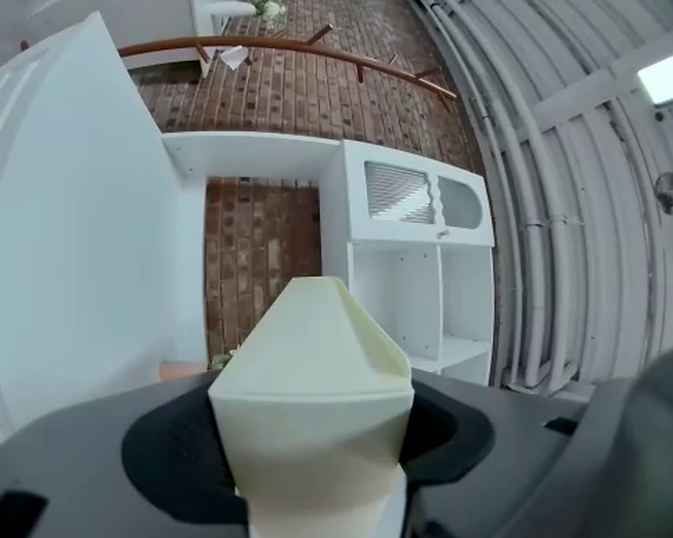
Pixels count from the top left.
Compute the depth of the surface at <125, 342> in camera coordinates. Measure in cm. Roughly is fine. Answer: 28 centimeters
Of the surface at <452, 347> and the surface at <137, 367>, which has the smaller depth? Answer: the surface at <137, 367>
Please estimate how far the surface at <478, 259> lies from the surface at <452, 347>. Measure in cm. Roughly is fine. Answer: 38 centimeters
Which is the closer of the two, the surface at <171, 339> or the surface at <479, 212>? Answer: the surface at <171, 339>
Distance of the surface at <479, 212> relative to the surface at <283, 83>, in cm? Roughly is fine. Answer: 110 centimeters
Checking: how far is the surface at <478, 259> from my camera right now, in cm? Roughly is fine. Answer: 81 centimeters
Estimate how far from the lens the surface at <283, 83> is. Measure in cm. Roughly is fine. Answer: 82 centimeters
